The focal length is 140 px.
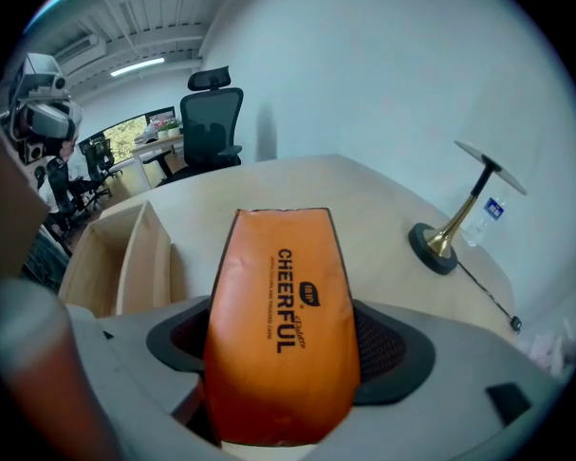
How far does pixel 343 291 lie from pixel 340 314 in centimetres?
1.3

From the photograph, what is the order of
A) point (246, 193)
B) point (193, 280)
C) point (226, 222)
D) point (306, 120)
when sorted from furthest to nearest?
point (306, 120)
point (246, 193)
point (226, 222)
point (193, 280)

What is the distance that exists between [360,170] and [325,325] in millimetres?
559

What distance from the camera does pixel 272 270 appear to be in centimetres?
8.1

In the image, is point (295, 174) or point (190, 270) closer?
point (190, 270)

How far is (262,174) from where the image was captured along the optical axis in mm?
384

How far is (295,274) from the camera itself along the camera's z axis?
8.1 cm

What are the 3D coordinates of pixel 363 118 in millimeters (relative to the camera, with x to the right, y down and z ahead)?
(290, -433, 427)

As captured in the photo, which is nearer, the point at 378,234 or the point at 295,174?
the point at 378,234

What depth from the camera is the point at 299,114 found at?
628mm

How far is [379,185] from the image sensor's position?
0.404 metres

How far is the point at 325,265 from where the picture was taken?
0.084 m

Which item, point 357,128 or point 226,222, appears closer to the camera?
point 226,222

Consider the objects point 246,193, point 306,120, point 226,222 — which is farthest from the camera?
point 306,120

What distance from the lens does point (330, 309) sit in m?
0.068

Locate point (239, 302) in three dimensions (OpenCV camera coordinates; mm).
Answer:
(-25, 38, 69)

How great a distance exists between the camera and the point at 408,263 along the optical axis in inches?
7.96

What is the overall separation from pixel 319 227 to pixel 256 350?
3.29 inches

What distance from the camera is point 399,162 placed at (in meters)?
0.404

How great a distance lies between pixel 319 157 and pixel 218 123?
644 mm

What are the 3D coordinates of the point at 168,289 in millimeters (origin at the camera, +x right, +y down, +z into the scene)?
(-155, 77, 147)

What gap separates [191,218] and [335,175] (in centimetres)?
40.1

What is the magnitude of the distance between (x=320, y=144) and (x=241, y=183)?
496 mm
